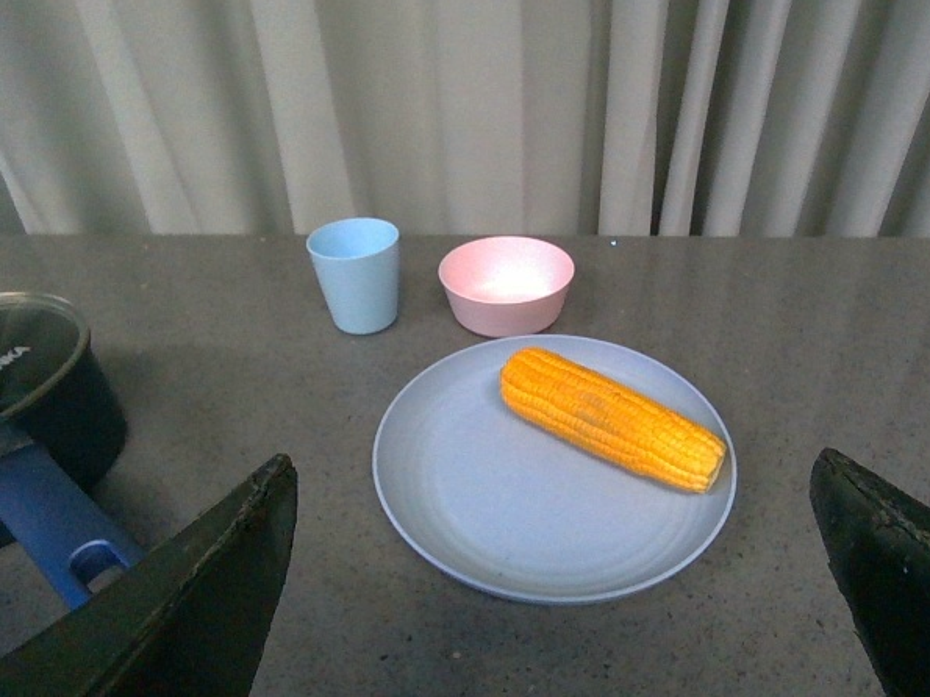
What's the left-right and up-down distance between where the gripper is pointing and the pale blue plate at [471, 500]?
2.7 centimeters to the left / 21.5 centimeters down
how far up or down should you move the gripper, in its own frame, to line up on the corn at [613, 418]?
17.3 centimeters down
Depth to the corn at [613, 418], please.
Roughly 38.8 centimeters
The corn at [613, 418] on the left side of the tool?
No
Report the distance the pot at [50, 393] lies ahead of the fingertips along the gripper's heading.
Roughly 22.1 centimeters
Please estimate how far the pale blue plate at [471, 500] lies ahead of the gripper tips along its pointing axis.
Roughly 20.5 centimeters
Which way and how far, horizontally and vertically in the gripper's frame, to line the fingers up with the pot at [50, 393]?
27.5 centimeters to the left / 14.6 centimeters down
